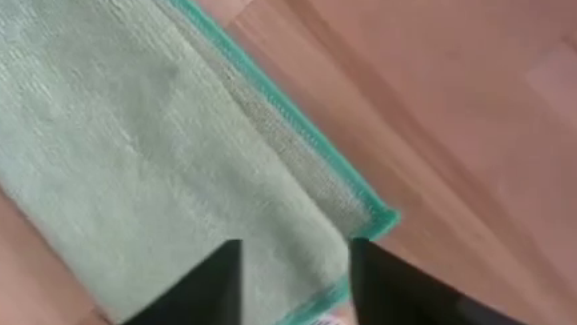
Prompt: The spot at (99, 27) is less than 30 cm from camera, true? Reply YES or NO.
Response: YES

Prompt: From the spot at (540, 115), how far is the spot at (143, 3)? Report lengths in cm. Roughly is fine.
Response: 15

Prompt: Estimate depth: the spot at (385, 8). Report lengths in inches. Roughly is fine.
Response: 6

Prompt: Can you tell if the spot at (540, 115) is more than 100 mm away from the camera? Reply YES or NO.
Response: YES

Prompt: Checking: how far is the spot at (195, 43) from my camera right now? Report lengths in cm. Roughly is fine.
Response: 17

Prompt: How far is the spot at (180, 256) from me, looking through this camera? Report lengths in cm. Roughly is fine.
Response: 17

